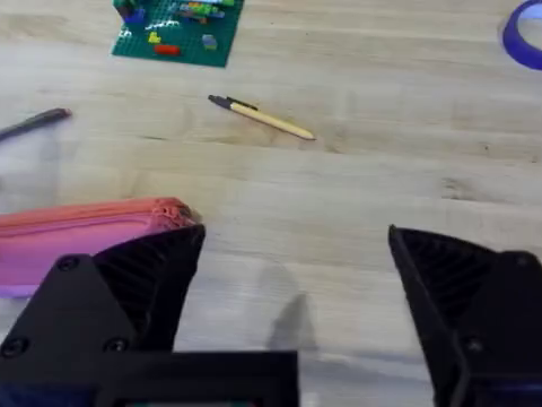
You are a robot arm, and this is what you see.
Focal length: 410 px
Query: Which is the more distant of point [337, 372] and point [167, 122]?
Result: Point [167, 122]
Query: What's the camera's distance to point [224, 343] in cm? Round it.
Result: Approximately 43 cm
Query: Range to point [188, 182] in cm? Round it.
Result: Approximately 50 cm
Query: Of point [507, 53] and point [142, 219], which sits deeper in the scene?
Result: Point [507, 53]
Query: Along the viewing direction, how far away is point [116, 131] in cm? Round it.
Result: Approximately 53 cm
